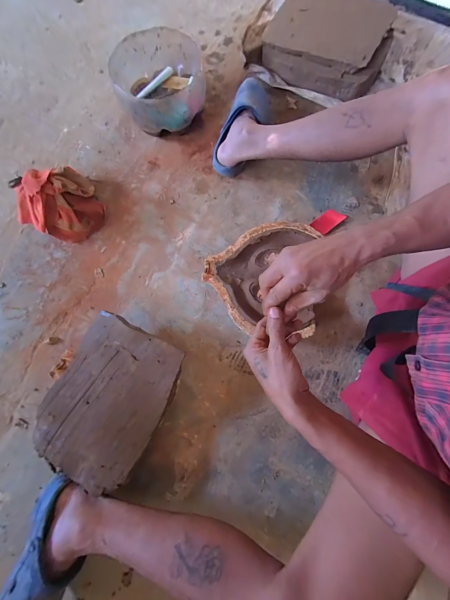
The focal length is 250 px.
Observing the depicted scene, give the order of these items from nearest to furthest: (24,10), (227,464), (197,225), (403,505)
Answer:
(403,505) → (227,464) → (197,225) → (24,10)

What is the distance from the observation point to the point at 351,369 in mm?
558

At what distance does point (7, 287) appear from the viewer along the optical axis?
2.049 ft

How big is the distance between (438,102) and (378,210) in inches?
10.53

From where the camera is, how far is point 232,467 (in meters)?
0.520

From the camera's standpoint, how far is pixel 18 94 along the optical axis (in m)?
0.738

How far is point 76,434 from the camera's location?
0.489m

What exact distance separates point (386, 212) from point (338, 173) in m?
0.163

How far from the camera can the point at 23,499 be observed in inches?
20.35

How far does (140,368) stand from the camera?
0.499 m

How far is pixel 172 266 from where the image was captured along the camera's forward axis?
62.6cm

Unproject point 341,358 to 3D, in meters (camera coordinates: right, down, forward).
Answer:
(0.269, 0.135, 0.566)

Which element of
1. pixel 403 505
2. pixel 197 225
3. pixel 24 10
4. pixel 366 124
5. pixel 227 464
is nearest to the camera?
pixel 403 505

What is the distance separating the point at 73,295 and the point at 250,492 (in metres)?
0.611

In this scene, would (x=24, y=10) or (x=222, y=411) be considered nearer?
(x=222, y=411)

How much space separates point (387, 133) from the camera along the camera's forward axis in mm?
439

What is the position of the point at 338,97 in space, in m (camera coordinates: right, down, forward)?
(0.314, -0.562, 0.682)

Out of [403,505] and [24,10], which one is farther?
[24,10]

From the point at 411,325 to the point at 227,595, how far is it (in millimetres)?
480

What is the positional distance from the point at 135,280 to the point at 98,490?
0.435m

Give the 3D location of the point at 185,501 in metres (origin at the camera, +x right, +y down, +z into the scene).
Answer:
(-0.081, 0.411, 0.503)

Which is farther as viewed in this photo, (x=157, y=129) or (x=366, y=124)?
(x=157, y=129)

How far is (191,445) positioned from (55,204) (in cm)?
62.1
